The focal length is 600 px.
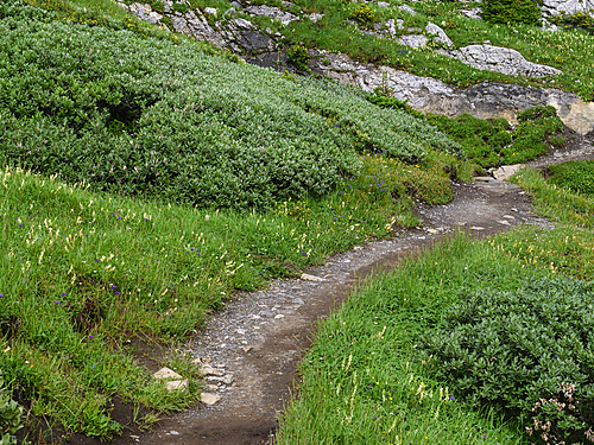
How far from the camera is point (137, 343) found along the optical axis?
7.58 meters

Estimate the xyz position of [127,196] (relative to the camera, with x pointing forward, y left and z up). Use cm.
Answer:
(1235, 341, 49)

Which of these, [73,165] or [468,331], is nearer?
[468,331]

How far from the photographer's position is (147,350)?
756cm

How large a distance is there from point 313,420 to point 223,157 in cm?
896

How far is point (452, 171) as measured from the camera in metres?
21.4

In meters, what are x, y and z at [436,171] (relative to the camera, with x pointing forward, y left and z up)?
(20.24, -4.63, 1.63)

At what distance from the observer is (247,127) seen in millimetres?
15662

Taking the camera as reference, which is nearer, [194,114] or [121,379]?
[121,379]

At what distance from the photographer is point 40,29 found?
16224 millimetres

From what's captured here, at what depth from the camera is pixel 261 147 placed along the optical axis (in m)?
14.7

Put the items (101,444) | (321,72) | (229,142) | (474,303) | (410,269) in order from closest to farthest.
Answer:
1. (101,444)
2. (474,303)
3. (410,269)
4. (229,142)
5. (321,72)

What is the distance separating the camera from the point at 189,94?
15695 millimetres

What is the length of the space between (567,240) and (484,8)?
112 feet

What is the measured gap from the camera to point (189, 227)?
35.5ft

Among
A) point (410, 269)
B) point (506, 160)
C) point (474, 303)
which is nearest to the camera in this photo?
point (474, 303)

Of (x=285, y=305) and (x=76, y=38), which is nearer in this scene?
(x=285, y=305)

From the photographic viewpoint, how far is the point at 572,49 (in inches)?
1429

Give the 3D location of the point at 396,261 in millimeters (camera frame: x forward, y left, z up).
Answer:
(12324, -2035, -829)

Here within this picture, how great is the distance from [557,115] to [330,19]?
12512 millimetres

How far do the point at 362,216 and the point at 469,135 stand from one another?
1311 cm

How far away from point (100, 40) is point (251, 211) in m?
7.69

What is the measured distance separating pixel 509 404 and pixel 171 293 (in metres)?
4.82
